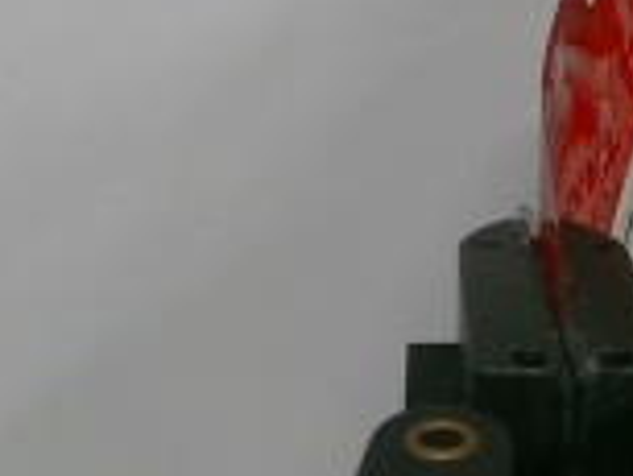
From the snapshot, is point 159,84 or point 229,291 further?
point 159,84

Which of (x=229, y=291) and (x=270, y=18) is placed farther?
(x=270, y=18)

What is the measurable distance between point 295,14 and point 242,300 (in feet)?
0.249

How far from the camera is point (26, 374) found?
18.8 centimetres

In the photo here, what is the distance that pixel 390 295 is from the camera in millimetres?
184

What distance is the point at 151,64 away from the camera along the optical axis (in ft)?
0.723

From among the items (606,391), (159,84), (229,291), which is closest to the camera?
(606,391)

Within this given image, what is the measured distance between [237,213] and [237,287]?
0.058 feet

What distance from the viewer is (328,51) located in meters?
0.215

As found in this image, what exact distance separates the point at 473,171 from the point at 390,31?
4.4cm

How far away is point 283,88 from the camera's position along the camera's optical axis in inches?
8.35

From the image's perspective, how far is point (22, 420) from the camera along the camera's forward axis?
0.602 ft

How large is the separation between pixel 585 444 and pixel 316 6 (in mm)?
165

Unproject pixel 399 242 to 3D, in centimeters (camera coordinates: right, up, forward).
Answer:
(1.8, -0.1, 18.9)

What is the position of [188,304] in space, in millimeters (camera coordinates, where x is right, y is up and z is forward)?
(-26, -14, 190)

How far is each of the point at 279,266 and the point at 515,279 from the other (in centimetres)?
9.4

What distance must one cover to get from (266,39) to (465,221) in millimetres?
69

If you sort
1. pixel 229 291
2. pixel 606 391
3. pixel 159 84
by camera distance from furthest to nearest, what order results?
pixel 159 84, pixel 229 291, pixel 606 391

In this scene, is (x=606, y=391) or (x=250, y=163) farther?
(x=250, y=163)

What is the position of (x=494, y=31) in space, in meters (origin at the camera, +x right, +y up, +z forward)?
(0.043, 0.050, 0.212)

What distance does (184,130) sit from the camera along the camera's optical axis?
0.210 m

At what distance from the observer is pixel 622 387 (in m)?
0.076

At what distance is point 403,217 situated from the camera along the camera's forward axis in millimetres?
192
